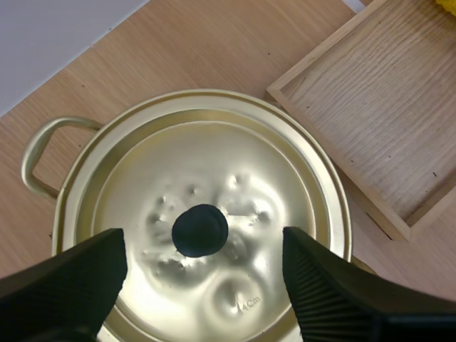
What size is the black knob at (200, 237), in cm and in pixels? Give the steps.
True size ≈ 2.4 cm
Opposite edges: (193, 206), (205, 255)
Size in pixels = sqrt((205 - 193)^2 + (255 - 206)^2) = 50 px
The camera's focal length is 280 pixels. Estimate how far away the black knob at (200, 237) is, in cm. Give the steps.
Depth = focal length * true size / size in pixels = 280 * 2.4 / 50 = 13.4 cm
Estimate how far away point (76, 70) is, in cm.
25.4
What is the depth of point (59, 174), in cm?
24.0
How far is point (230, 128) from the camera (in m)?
0.173
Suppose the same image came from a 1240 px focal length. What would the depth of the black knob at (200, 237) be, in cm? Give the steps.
Depth = focal length * true size / size in pixels = 1240 * 2.4 / 50 = 59.5 cm
